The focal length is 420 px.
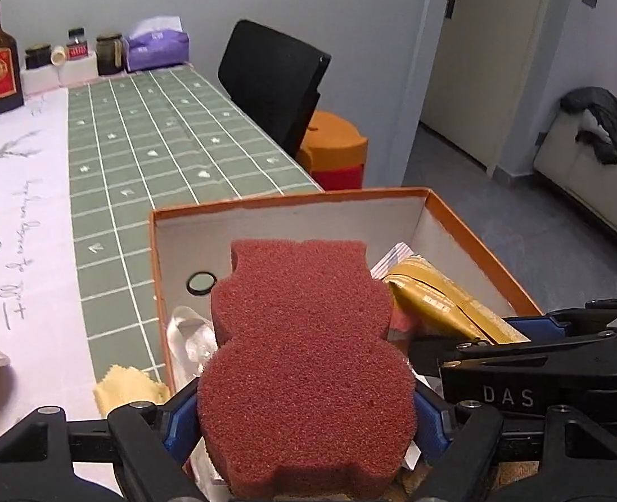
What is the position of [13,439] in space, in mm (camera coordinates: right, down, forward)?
(-67, 41, 70)

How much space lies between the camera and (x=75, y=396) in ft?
0.87

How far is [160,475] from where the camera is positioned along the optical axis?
0.219 ft

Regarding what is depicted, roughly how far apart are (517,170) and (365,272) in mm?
2441

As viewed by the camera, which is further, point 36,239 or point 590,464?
point 36,239

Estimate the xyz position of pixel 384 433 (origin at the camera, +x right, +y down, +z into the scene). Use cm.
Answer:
(2.2, 5.3, 11.3)

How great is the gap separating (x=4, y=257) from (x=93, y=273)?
122mm

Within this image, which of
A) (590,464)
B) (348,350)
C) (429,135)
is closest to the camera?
(590,464)

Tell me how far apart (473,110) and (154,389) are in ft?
8.28

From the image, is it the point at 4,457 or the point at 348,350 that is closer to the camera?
the point at 4,457

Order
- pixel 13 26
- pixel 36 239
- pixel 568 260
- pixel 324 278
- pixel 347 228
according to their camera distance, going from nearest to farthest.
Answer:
pixel 324 278
pixel 347 228
pixel 36 239
pixel 13 26
pixel 568 260

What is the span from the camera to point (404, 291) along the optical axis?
20.2 cm

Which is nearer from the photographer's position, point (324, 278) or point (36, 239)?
point (324, 278)

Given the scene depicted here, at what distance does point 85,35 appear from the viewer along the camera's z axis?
2.704ft

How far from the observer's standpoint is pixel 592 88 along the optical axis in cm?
196.2

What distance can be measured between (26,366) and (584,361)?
0.36 meters

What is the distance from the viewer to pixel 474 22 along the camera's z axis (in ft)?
7.01

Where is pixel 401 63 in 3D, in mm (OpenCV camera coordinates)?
(324, -663, 1350)

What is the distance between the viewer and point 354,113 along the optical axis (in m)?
1.40

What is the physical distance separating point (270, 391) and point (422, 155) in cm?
243.6

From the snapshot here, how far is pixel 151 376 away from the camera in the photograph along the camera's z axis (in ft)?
0.95

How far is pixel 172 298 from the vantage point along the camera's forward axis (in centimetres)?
30.4

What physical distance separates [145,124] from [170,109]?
7.4cm
